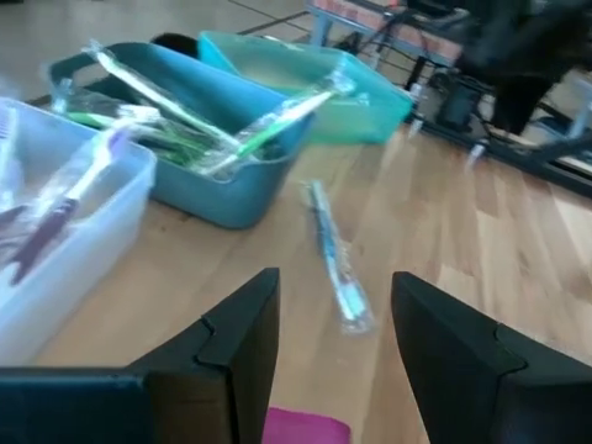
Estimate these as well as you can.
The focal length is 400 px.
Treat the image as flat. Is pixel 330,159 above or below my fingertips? above
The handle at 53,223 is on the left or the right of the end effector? left
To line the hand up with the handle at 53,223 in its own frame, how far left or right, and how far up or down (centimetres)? 15.1 centimeters to the left / 2.1 centimeters down
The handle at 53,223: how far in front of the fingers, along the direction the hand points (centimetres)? around 11.5 centimeters
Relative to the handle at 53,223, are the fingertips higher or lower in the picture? lower
